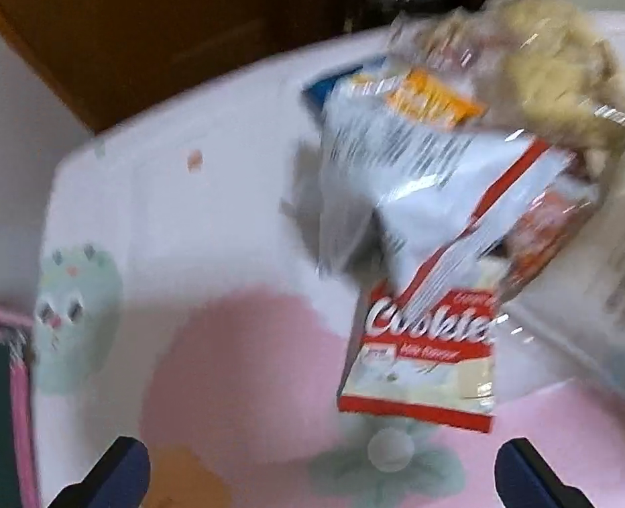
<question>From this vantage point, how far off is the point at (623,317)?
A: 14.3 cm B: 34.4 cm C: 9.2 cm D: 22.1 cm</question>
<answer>A</answer>
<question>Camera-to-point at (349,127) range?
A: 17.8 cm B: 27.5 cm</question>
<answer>A</answer>
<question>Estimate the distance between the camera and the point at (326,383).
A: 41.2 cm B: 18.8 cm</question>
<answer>B</answer>
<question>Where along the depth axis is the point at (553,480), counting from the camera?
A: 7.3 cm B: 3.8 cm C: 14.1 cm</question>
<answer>A</answer>
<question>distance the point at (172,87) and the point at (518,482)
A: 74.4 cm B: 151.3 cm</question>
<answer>B</answer>
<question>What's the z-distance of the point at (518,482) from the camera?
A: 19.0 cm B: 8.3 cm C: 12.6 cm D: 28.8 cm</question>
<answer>B</answer>
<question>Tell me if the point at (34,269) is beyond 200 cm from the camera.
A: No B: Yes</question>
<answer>A</answer>
